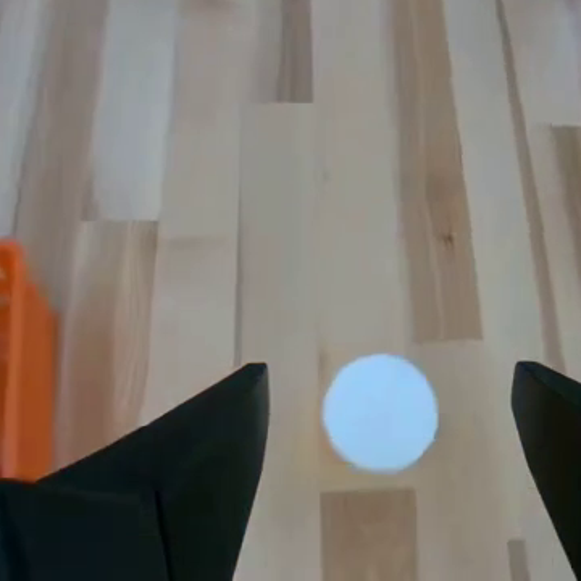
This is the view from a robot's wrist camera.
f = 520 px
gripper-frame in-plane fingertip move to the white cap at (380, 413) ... Right by 0.2 cm, then down by 5.7 cm.
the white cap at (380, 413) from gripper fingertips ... 9.7 cm.
